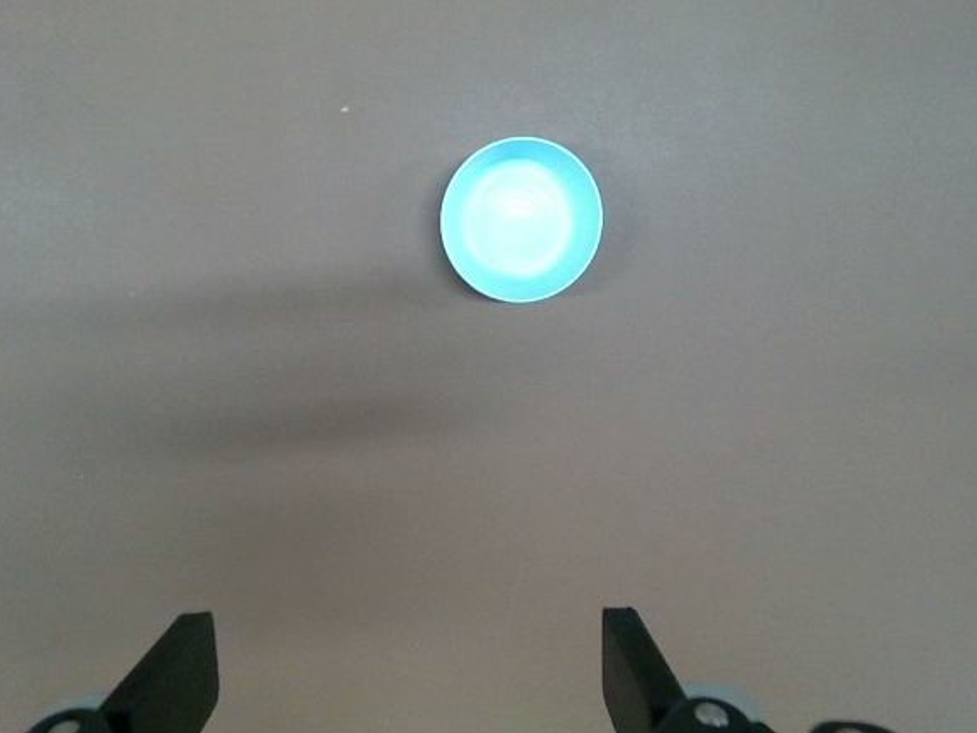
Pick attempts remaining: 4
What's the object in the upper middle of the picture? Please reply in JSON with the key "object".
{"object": "light blue bowl"}

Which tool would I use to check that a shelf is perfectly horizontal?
A spirit level

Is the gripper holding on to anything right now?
No, nothing.

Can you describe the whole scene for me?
A round, light blue dish sits on a plain grayish-brown surface, seen from above. Two dark gripper fingers reach in from the bottom edge, spread apart with nothing between them. The surface is otherwise mostly bare, with some soft shadows and a few tiny specks.

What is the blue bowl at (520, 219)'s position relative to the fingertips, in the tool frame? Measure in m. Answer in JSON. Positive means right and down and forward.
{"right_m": 0.068, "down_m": -0.147, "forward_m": 0.378}

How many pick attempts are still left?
4 attempts

